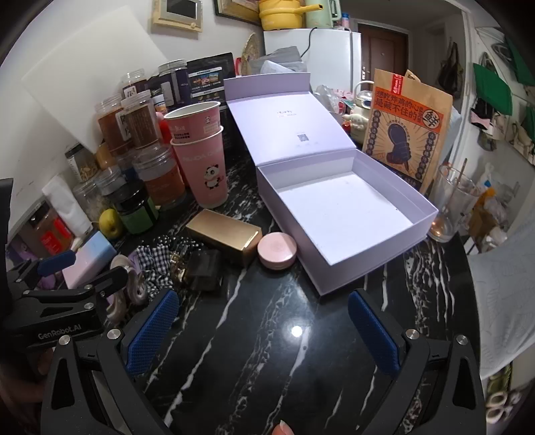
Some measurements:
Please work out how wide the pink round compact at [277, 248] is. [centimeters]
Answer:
That'd be about 4.9 cm.
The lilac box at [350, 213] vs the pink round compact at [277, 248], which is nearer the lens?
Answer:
The pink round compact is closer to the camera.
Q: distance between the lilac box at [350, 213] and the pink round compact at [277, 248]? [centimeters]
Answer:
~14.9 cm
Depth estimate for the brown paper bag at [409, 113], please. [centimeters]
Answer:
24.9 cm.
